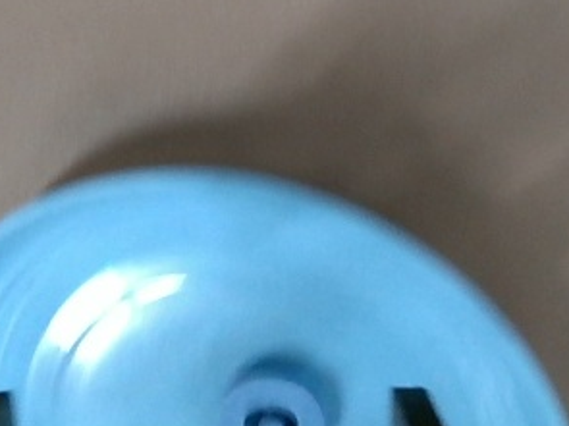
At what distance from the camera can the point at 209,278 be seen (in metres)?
0.221

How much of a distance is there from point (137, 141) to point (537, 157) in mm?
110

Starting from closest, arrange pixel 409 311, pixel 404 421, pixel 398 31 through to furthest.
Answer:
pixel 404 421 < pixel 398 31 < pixel 409 311

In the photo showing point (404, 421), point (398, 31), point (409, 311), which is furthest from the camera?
point (409, 311)

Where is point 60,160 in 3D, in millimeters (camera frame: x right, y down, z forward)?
(-67, -16, 220)

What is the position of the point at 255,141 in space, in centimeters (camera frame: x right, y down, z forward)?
(-0.8, -2.0, 20.7)

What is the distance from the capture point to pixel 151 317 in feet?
0.746

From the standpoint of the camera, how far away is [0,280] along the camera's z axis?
0.721ft

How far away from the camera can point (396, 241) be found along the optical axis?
0.656 feet

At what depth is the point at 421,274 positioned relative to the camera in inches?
8.03

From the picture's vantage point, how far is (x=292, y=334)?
220 millimetres

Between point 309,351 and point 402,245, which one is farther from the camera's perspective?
point 309,351

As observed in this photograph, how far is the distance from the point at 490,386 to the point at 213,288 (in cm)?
8.2

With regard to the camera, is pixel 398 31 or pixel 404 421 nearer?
pixel 404 421

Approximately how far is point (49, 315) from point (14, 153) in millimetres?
51

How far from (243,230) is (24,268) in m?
0.067

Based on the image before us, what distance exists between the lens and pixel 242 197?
0.204 m

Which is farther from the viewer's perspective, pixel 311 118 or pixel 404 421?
pixel 311 118

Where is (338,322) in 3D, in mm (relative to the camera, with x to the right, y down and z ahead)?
(15, 31, 216)

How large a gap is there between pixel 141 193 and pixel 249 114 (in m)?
0.037

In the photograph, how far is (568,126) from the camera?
0.630 feet

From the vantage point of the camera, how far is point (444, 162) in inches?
7.91

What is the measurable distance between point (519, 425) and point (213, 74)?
12.7 centimetres
